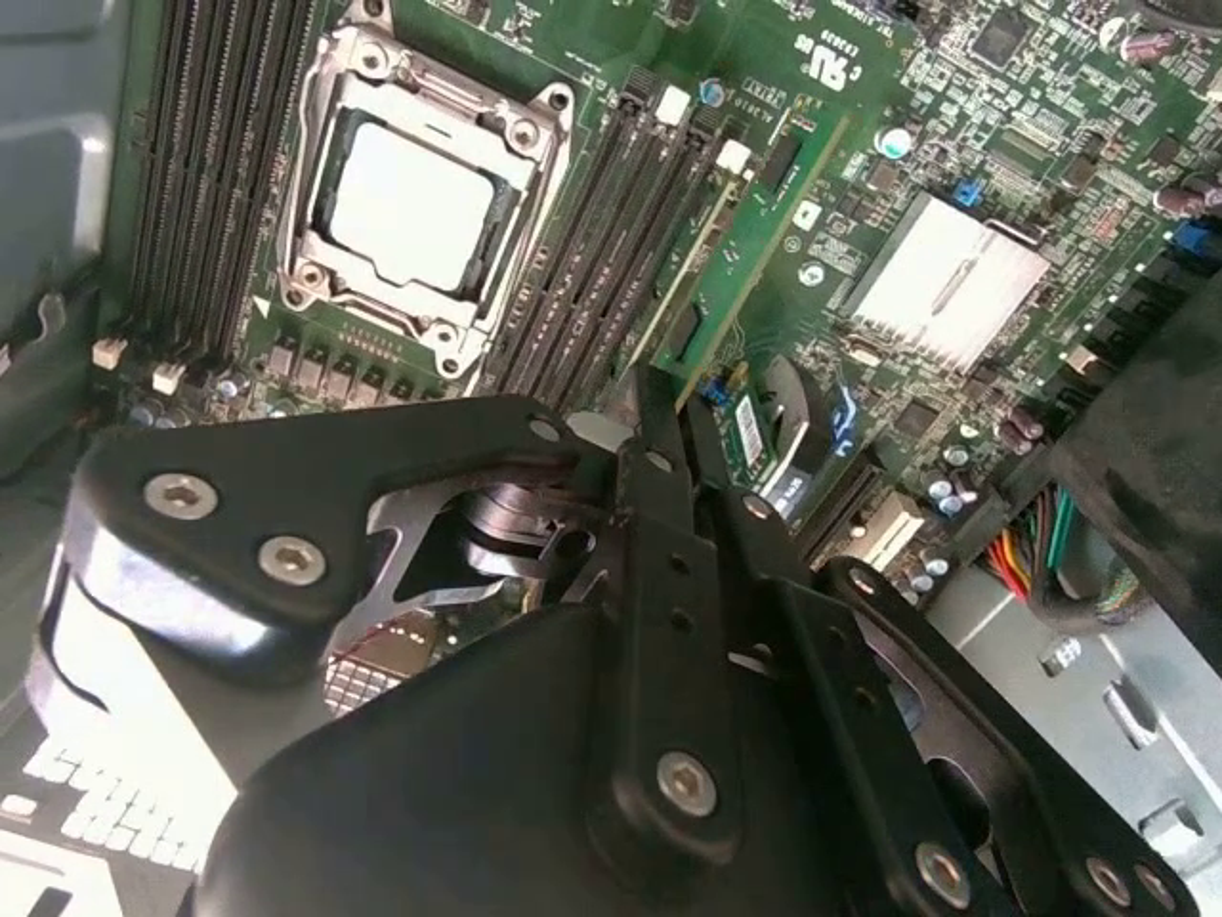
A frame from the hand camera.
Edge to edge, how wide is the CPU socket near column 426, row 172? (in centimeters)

About 7.6 cm

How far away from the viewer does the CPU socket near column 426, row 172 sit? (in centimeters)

About 22.4 cm

